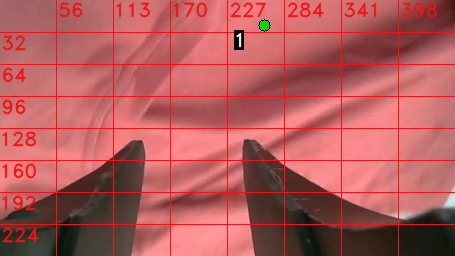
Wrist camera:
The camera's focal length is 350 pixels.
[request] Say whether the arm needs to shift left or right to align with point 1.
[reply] right
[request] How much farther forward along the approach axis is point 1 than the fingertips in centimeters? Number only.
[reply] 10.7
